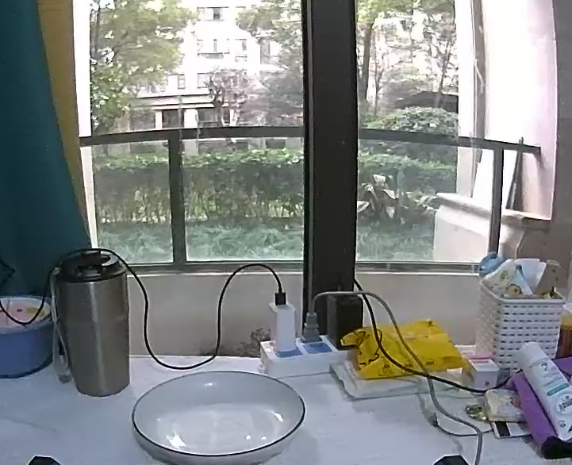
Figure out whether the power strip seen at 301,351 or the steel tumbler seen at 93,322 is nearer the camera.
the steel tumbler
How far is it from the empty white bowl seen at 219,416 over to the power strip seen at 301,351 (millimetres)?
166 mm
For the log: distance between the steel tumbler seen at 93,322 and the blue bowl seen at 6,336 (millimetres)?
128 mm
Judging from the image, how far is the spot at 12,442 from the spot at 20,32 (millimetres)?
477 mm
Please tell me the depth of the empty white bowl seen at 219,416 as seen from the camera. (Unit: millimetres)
495 mm
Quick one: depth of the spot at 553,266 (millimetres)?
556 mm
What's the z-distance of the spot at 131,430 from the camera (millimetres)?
468 mm
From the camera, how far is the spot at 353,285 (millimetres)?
726 mm
